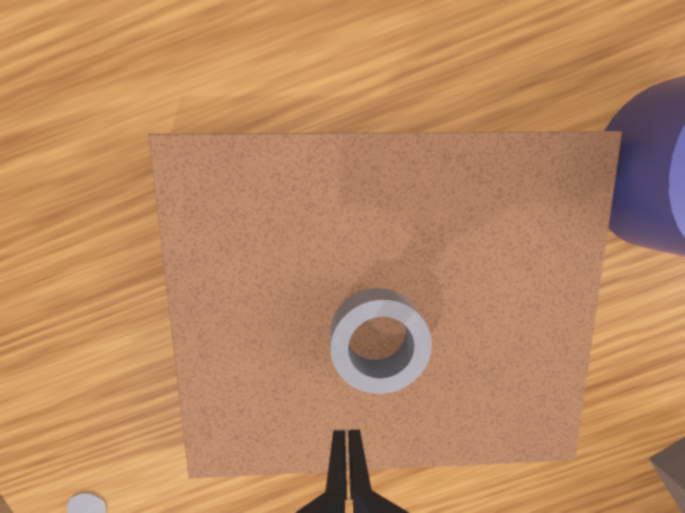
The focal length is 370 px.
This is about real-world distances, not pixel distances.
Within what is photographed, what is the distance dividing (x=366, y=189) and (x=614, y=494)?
275 millimetres

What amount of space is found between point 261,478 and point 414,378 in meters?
0.13

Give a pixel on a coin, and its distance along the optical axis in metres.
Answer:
(87, 503), 0.232 metres

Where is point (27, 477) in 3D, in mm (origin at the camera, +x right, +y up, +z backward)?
(-197, -138, -228)

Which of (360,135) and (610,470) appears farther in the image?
(610,470)

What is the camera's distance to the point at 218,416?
199 millimetres

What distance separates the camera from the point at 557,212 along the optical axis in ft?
0.60

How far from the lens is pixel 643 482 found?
0.827 ft

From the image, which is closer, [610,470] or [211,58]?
[211,58]

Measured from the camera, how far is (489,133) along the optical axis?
0.17m

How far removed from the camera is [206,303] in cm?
18.6

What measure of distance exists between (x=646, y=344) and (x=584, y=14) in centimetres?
19.6

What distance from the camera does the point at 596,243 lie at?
0.620 ft

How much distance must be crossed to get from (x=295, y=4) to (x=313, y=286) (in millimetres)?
140

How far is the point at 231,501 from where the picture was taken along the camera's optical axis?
0.24 m

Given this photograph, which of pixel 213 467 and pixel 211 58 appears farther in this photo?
pixel 213 467

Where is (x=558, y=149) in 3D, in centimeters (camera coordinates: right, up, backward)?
(10.5, 5.2, -17.8)

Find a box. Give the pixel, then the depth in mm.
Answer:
[407,232], 183 mm

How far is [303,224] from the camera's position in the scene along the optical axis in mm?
180
